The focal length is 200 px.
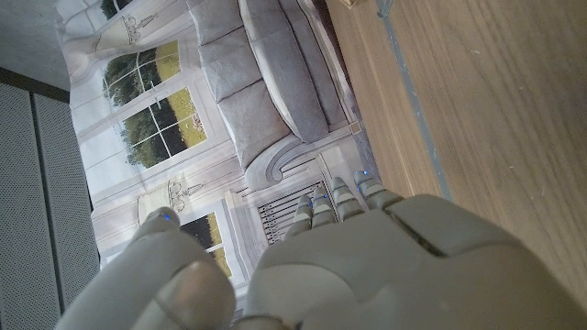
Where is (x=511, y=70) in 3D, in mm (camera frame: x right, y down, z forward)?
(152, -65, 141)

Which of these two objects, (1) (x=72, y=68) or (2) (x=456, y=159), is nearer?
(2) (x=456, y=159)

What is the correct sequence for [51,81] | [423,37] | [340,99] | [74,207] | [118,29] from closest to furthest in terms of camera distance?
[423,37] → [340,99] → [118,29] → [74,207] → [51,81]

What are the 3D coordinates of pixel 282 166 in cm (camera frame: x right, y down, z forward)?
(-2.3, -1.3, 55.6)

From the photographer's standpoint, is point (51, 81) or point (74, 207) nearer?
point (74, 207)

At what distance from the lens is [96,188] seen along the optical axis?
0.634 metres

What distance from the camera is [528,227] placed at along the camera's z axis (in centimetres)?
15.8

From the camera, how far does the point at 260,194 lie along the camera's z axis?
555mm

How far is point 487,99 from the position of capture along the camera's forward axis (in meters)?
0.164

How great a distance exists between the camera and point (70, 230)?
1108 millimetres

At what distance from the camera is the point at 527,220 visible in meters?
0.157

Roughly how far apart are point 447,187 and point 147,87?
763 millimetres

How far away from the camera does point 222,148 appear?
1.961 ft

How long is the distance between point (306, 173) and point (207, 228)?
310mm

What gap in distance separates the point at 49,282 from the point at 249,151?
1249mm

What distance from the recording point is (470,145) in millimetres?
194

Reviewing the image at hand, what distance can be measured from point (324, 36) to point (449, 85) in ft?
1.496

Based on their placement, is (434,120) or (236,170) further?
(236,170)

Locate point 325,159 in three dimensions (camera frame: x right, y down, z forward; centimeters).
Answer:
(9.2, -3.1, 54.4)

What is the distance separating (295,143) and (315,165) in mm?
76

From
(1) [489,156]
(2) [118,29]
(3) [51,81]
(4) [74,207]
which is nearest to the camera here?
(1) [489,156]

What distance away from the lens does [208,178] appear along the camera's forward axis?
0.594 m

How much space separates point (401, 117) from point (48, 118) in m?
1.858
